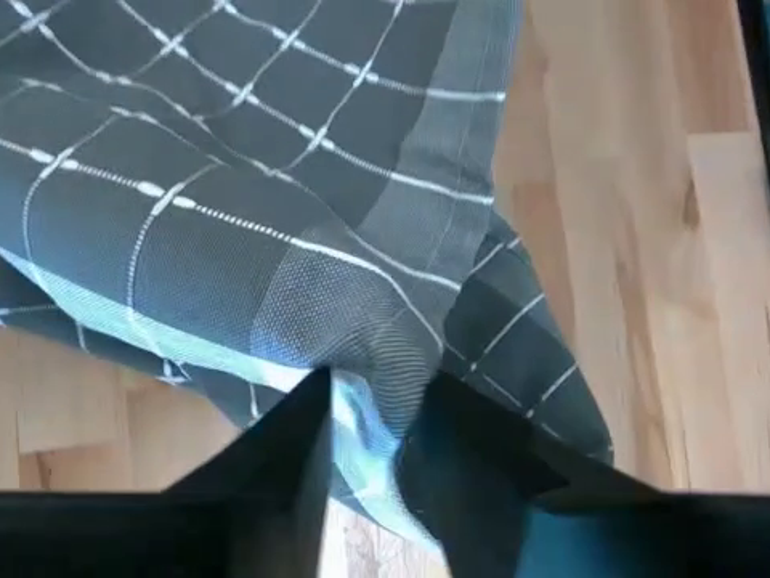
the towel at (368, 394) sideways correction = left 3 millimetres
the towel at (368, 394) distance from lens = 103 millimetres
